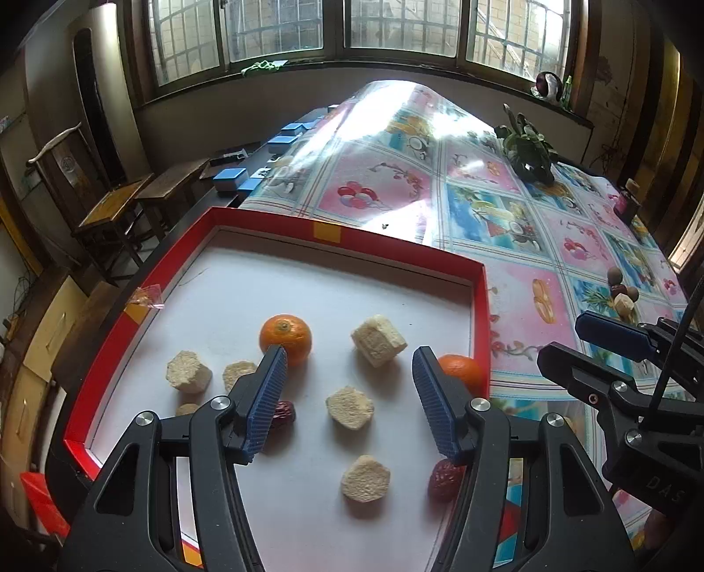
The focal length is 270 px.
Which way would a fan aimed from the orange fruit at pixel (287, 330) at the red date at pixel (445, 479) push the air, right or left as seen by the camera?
Right.
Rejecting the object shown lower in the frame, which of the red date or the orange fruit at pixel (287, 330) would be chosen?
The orange fruit.
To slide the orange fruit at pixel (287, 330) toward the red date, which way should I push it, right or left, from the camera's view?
Right.
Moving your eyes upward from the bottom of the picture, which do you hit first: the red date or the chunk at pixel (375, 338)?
The red date.
